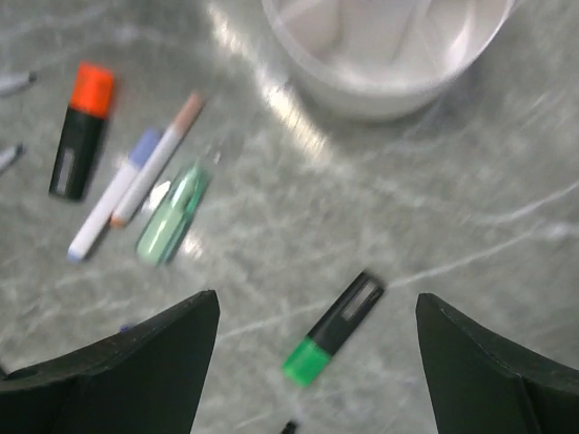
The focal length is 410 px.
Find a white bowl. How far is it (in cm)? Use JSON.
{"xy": [371, 58], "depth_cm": 32.8}
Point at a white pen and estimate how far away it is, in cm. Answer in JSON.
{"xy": [182, 123], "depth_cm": 32.4}
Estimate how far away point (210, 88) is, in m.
0.331
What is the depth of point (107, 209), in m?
0.326
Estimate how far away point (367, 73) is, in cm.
32.9
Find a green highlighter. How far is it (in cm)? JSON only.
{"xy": [161, 236], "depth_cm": 32.4}
